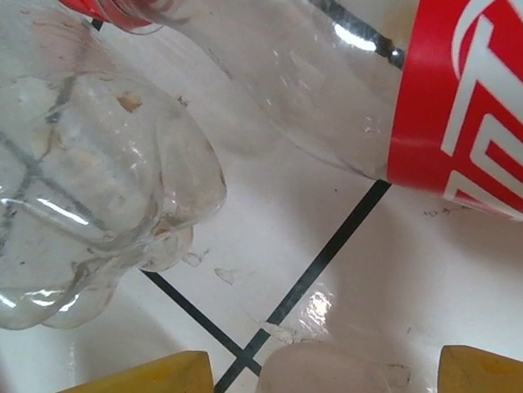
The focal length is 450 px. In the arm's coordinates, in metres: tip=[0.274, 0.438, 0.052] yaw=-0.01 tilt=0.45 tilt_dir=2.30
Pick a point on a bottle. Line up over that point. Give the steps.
Bottle: pixel (475, 66)
Spot straight below the gripper: (363, 309)
Error right in the image ≈ 0.027 m
Error up in the image ≈ 0.055 m
Image right, in the arm's axes = (cos(yaw), sin(yaw)) = (cos(-0.01), sin(-0.01)) = (1.000, -0.010)
Image up, in the arm's axes = (-sin(yaw), cos(yaw)) = (0.010, 1.000)
Move = error right × image right + error up × image up = 0.027 × (1.000, -0.010) + 0.055 × (0.010, 1.000) = (0.028, 0.055) m
Target = tip + move = (0.274, 0.438) + (0.028, 0.055) = (0.302, 0.493) m
Distance to move = √(0.028² + 0.055²) = 0.062 m
Already lined up (within 0.02 m)? 0.062 ≥ 0.02, so no
